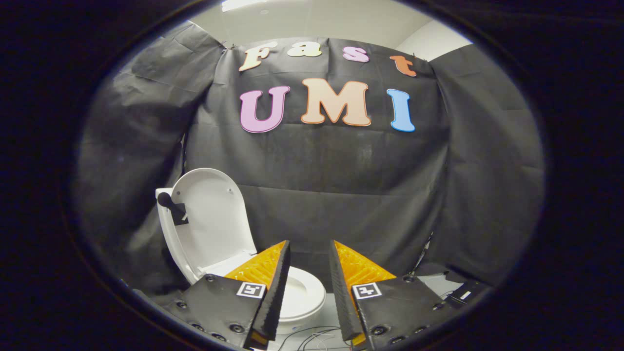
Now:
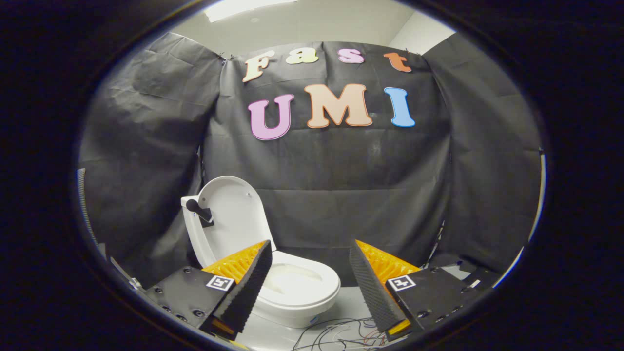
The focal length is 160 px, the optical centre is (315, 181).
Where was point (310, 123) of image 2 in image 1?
[304, 117]
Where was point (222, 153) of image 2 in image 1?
[207, 143]
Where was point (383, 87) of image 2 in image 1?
[386, 88]
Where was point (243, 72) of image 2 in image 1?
[242, 61]
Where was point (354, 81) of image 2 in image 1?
[356, 79]
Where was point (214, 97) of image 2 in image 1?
[207, 84]
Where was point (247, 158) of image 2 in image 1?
[232, 151]
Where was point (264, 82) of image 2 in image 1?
[261, 72]
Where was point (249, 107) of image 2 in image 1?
[241, 97]
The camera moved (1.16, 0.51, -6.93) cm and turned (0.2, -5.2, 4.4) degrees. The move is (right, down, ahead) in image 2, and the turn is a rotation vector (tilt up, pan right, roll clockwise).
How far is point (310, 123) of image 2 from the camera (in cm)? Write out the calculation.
In image 1: (304, 117)
Lens distortion: too large to triangulate
Estimated depth ≈ 80.1 cm
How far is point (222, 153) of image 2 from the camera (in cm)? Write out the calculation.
In image 1: (207, 143)
Lens distortion: too large to triangulate
Estimated depth ≈ 88.0 cm
